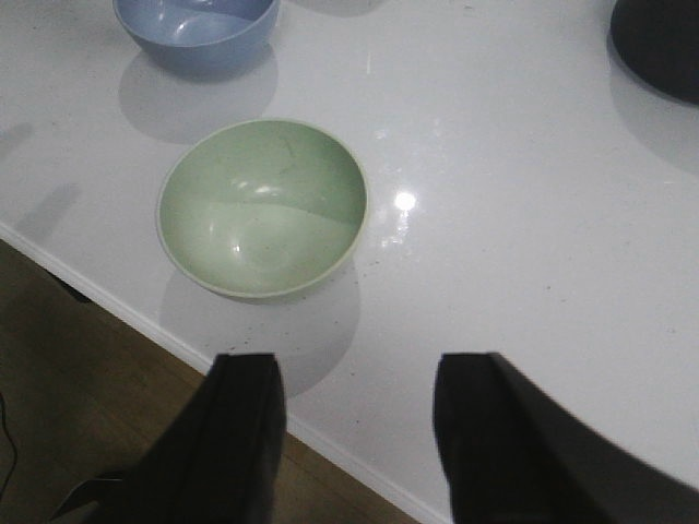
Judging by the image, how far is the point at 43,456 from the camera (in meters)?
1.037

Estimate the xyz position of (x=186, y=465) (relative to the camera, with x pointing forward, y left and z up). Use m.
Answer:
(0.081, 0.024, -0.032)

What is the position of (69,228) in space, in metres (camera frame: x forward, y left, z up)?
(0.401, 0.205, 0.015)

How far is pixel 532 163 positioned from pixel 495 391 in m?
0.356

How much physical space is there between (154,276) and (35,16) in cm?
31.2

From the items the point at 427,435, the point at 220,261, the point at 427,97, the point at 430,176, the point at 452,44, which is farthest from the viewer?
the point at 452,44

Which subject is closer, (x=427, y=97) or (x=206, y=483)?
(x=206, y=483)

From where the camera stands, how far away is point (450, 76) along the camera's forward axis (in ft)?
1.528

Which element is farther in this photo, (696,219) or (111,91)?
(111,91)

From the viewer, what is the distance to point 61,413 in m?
1.074

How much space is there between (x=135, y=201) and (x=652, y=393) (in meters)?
0.379

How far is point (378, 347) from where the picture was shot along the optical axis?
0.354m

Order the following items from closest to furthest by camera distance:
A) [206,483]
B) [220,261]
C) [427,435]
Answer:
[206,483] < [427,435] < [220,261]

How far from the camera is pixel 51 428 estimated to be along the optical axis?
1061mm

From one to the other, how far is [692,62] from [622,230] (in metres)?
0.144

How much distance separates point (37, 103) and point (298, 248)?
270 mm

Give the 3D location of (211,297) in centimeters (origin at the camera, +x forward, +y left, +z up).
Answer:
(37.1, 9.3, -3.3)

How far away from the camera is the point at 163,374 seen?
3.624 ft

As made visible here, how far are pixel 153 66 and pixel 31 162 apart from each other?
13.1 centimetres

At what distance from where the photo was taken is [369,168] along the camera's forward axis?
0.420 meters

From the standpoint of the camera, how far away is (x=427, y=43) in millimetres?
486

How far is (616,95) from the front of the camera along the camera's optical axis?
45.3 centimetres

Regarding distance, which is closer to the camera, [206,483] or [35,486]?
[206,483]
